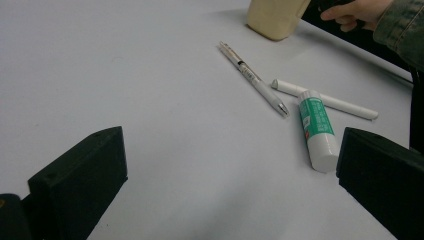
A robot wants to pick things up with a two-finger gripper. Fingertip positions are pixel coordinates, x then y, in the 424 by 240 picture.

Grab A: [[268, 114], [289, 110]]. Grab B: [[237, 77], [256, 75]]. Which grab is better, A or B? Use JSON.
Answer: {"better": "B", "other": "off_balance"}

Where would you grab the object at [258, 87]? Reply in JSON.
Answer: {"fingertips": [[231, 75], [258, 74]]}

